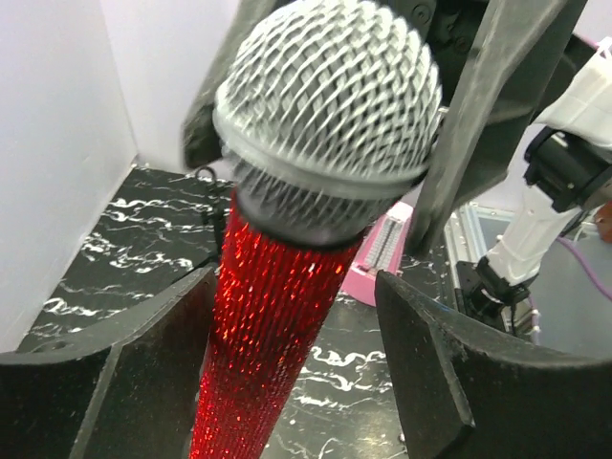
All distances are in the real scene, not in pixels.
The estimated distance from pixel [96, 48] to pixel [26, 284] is 44 cm.
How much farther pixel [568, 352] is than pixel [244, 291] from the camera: 57 cm.
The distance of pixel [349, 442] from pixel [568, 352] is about 44 cm.
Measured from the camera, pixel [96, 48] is 69 cm away.
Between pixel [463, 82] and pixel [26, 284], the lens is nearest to pixel [463, 82].
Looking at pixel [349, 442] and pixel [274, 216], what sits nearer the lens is pixel [274, 216].
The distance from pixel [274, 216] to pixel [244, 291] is 3 cm.
